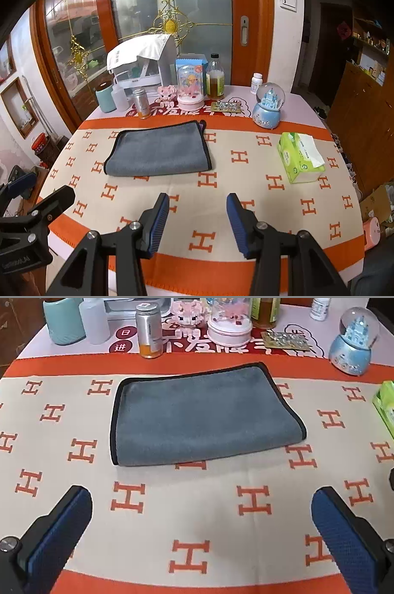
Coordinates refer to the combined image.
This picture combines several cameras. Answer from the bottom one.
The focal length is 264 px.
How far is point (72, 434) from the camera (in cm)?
41.7
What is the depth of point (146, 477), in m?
0.369
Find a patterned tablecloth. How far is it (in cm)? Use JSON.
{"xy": [157, 530], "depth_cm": 31.6}
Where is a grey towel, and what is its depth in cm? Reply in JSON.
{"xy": [205, 415], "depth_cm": 43.4}
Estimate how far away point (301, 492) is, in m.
0.352
